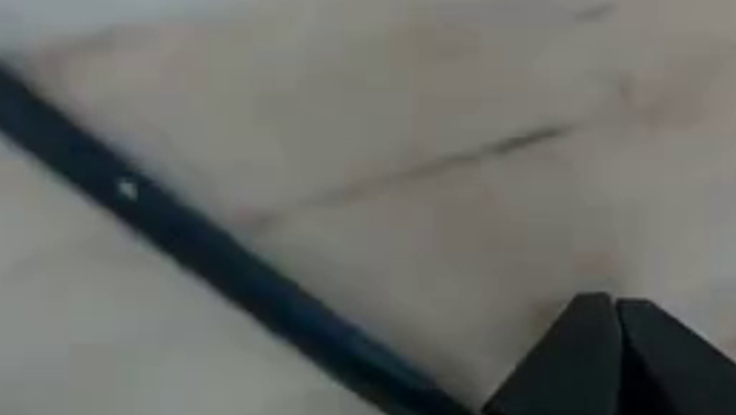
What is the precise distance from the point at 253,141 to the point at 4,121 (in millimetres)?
23

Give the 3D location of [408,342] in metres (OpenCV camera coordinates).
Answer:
(0.005, 0.015, 0.107)

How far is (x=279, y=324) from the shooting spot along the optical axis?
0.335 ft

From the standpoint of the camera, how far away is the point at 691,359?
83mm

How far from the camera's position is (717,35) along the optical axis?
0.099 m

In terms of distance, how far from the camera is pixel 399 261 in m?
0.105

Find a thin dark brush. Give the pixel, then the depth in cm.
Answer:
(101, 173), 9.8 cm

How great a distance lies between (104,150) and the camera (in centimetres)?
9.8

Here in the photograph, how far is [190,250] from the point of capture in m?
0.100

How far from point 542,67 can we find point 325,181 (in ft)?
0.088

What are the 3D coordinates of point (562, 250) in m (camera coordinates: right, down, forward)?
(0.022, 0.005, 0.105)

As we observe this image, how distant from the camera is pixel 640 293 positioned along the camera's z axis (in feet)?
0.348

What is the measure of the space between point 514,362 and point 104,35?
0.057 meters

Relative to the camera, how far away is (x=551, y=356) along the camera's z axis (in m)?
0.085

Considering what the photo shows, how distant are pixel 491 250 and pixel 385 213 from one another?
0.042 ft
